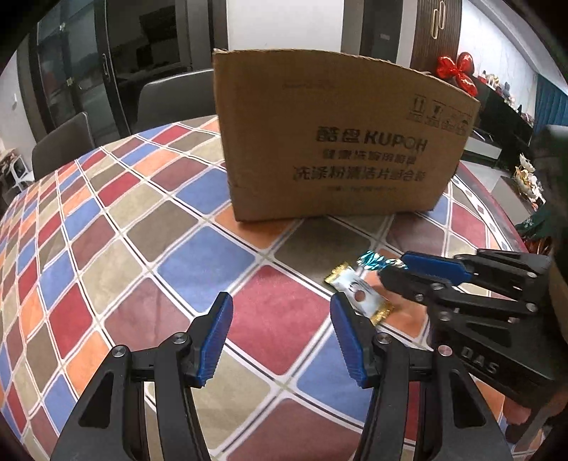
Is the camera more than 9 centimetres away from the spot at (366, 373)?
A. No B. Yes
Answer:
A.
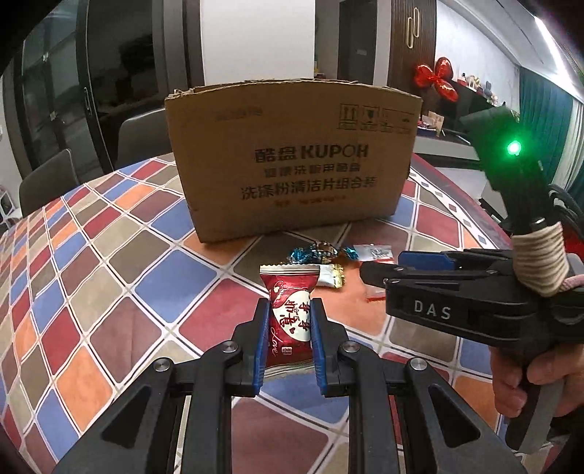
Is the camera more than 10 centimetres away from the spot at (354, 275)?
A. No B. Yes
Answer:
B.
